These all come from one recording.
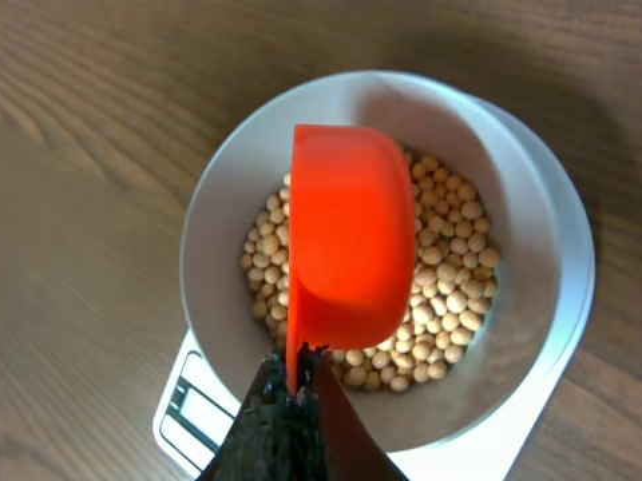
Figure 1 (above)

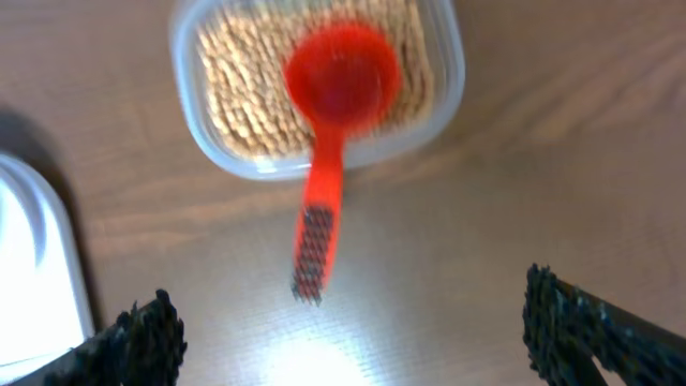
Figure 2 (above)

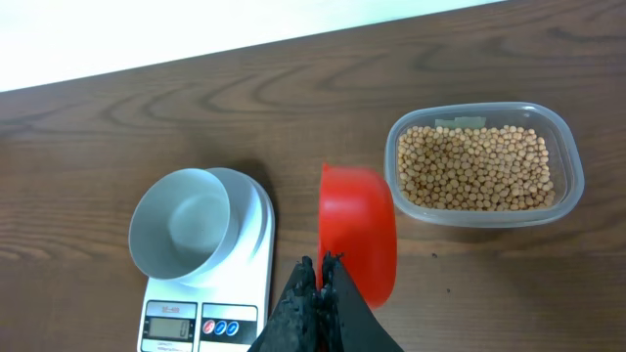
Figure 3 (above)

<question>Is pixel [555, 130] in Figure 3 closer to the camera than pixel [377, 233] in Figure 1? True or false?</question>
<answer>False</answer>
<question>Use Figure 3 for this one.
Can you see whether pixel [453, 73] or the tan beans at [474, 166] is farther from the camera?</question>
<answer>pixel [453, 73]</answer>
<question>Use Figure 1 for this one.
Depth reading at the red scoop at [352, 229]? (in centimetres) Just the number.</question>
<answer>9.6</answer>
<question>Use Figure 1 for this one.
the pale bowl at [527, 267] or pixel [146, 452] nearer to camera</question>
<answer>pale bowl at [527, 267]</answer>
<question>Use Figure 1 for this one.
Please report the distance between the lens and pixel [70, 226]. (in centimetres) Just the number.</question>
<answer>28.8</answer>
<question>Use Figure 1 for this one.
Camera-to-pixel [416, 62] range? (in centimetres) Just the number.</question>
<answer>22.3</answer>
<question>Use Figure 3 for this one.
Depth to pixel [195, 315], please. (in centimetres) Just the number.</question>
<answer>35.0</answer>
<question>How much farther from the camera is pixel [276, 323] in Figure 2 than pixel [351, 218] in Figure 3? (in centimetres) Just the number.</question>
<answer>15.1</answer>
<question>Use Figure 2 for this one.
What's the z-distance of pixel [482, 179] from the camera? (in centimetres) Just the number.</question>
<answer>26.1</answer>
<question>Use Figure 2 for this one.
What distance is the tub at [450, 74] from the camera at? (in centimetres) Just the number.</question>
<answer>19.3</answer>
